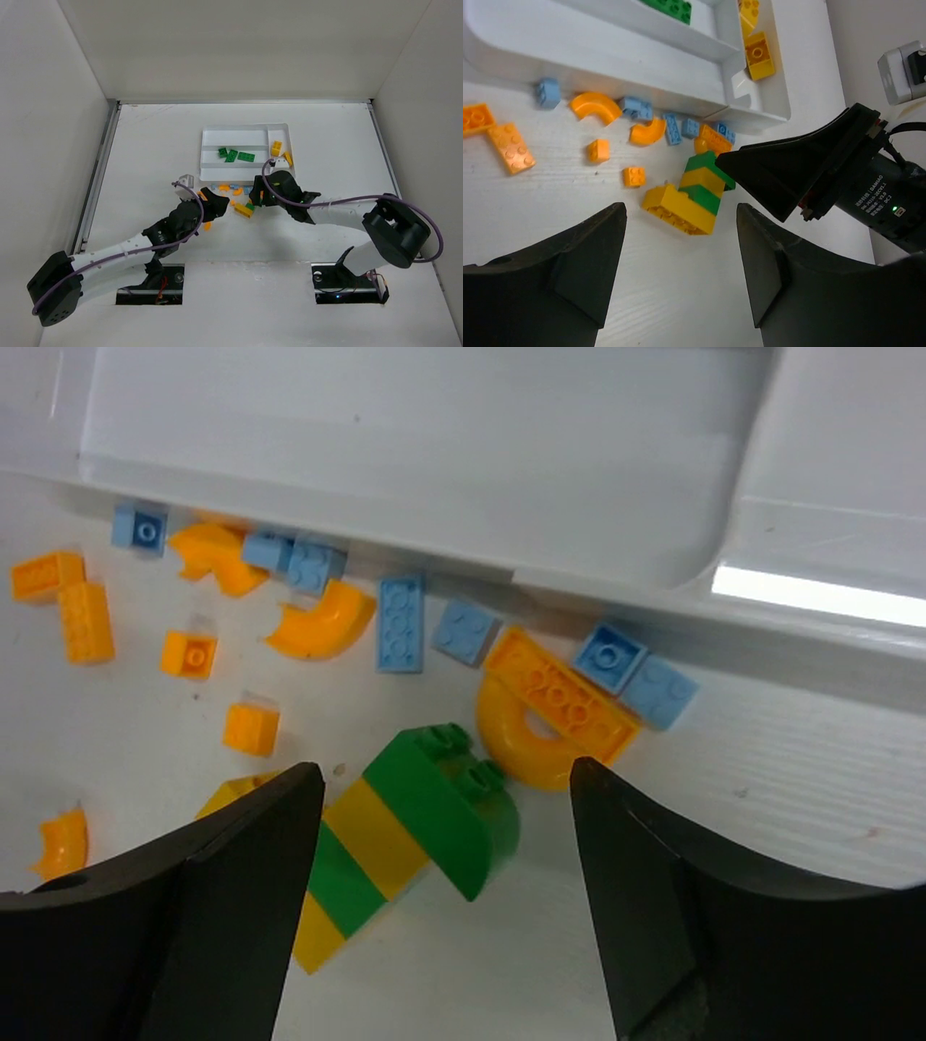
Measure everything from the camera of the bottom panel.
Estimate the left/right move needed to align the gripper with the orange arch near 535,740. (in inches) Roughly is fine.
right 1 inch
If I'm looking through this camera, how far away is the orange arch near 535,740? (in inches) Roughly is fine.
7 inches
